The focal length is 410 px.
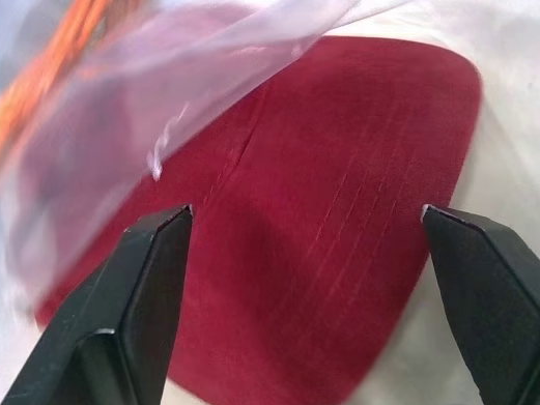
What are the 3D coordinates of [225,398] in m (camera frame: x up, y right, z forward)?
(-0.055, -0.013, 0.115)

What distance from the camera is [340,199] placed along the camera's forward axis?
4.54 inches

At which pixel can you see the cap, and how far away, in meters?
(316, 221), 0.114 meters

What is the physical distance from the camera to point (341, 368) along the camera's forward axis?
10.4cm

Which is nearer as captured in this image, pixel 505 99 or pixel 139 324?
pixel 139 324

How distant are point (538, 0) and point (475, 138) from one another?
5.6 centimetres

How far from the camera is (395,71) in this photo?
13.7 centimetres

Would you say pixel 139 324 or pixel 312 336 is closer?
pixel 139 324

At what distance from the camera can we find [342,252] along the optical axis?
0.108 meters

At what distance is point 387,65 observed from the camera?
13.9cm

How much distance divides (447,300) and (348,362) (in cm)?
3.0

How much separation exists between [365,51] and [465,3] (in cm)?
4.0

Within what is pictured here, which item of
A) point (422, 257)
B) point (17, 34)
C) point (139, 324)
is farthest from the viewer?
point (17, 34)

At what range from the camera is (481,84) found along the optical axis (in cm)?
12.5

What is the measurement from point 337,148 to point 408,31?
6.3 centimetres

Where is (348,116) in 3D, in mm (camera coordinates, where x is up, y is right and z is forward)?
(28, 25, 130)

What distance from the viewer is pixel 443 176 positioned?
11.4cm

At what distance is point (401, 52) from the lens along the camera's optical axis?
0.142 meters
